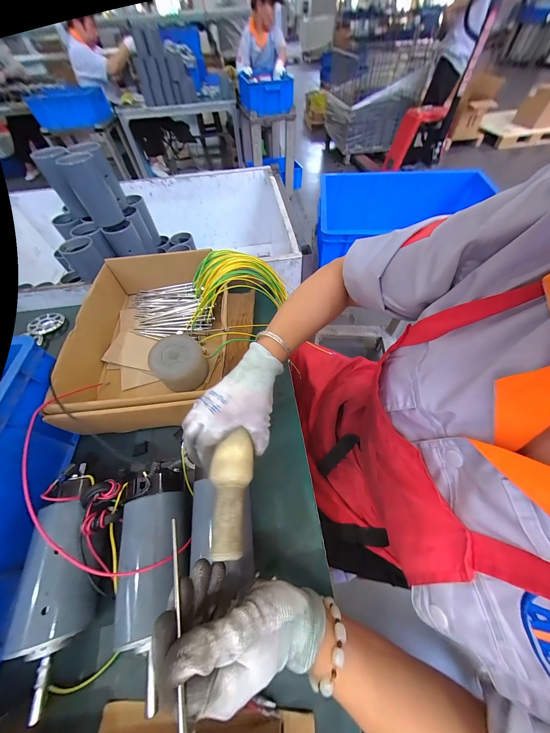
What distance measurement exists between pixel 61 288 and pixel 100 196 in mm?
243

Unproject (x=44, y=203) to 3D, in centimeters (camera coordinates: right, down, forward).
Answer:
(-90.8, -64.2, 91.8)

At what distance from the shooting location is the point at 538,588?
13.3 cm

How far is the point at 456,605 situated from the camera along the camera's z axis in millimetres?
178

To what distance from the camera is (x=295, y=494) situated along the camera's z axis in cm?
34.0

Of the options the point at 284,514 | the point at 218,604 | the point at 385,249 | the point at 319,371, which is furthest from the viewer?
the point at 319,371

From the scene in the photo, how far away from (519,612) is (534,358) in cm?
16.4

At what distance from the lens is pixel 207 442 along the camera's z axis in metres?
0.254

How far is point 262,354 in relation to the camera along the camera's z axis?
278 millimetres

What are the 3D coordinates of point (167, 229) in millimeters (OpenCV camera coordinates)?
(-488, -618, 1050)

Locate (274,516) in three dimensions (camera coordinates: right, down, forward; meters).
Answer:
(-0.001, 0.212, 0.328)

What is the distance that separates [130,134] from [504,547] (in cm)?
292.2

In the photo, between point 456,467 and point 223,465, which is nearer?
point 456,467

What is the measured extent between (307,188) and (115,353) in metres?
2.597

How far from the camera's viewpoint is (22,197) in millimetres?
896

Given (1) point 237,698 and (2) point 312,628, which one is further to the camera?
(2) point 312,628

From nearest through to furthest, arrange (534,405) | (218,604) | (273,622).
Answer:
(534,405) < (273,622) < (218,604)

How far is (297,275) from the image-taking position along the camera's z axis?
2.074 feet

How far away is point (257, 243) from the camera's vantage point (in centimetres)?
112.2

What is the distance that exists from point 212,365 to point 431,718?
0.457m

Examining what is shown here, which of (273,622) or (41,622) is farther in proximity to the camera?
(41,622)

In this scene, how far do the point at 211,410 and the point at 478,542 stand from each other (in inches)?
9.62

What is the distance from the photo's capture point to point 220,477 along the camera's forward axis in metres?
0.247
